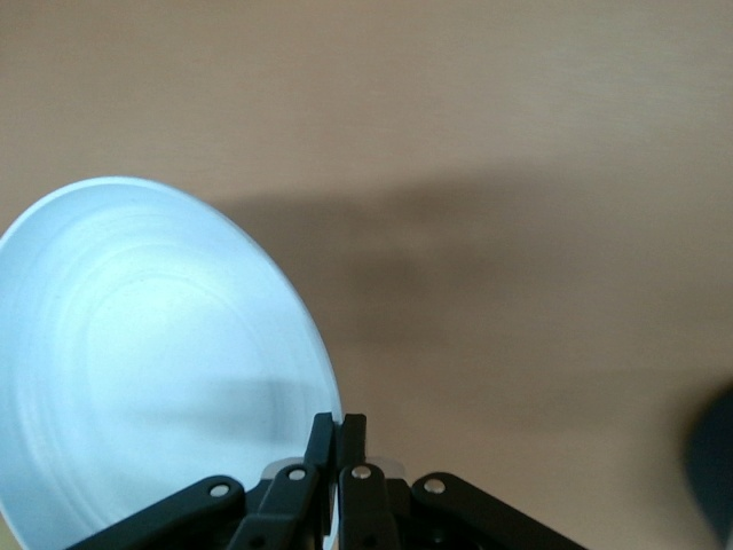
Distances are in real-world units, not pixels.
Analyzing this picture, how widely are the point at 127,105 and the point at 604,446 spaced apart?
1.522 feet

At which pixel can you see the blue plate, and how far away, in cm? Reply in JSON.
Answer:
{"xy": [148, 354], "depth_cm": 17.8}

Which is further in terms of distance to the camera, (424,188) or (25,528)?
(424,188)

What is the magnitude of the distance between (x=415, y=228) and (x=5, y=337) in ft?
0.80

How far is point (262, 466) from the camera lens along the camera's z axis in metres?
0.18

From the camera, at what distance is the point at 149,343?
17.7cm

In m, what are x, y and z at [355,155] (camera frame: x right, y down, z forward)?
(-0.010, -0.088, 0.323)

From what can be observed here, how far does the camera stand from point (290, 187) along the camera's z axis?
0.34m

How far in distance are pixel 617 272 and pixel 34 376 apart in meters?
0.33

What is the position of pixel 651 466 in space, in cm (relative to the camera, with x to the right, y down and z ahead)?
(21.0, 14.2, 32.7)

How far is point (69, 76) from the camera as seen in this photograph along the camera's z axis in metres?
0.37

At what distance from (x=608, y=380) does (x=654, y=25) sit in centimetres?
23.1

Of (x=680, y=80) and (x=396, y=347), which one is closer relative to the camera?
(x=680, y=80)

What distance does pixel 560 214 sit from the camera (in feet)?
0.99

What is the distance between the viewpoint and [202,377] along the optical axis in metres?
0.17

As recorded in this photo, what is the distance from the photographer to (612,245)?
0.977ft

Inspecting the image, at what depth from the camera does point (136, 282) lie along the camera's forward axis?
0.17 metres

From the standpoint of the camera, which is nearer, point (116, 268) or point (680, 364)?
point (116, 268)
